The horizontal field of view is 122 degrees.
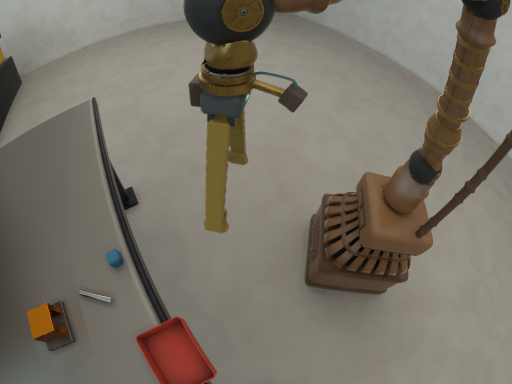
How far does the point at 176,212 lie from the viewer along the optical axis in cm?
163.8

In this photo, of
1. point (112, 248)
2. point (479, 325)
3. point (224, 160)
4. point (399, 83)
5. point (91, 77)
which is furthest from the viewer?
point (399, 83)

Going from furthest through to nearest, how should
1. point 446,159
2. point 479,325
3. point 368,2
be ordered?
1. point 368,2
2. point 446,159
3. point 479,325

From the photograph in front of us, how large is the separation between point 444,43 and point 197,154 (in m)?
5.435

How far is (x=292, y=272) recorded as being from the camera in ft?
4.778

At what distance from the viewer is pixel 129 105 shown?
7.830ft

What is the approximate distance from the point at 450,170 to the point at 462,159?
0.575 metres

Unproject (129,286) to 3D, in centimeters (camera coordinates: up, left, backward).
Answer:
(-24.5, 32.8, -52.9)

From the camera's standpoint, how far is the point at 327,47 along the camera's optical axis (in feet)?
13.765

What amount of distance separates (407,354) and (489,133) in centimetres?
501.3

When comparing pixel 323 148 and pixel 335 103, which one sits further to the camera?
pixel 335 103

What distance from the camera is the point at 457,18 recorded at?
2.671m

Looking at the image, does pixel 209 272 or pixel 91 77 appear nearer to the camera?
pixel 209 272

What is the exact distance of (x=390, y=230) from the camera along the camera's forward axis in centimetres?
86.9

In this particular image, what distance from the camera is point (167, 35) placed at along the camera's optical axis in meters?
4.014

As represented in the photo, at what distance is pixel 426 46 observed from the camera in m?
3.641

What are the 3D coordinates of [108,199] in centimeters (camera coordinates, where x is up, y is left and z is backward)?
(-2.4, 48.0, -67.9)

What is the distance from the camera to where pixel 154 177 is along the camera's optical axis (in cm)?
180.4

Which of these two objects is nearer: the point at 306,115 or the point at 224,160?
the point at 224,160

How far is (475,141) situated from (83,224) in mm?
5077

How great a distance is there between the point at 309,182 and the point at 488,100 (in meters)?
4.775

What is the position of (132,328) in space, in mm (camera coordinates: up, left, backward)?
(-334, 302, -466)

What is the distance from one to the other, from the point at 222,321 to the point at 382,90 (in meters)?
3.831
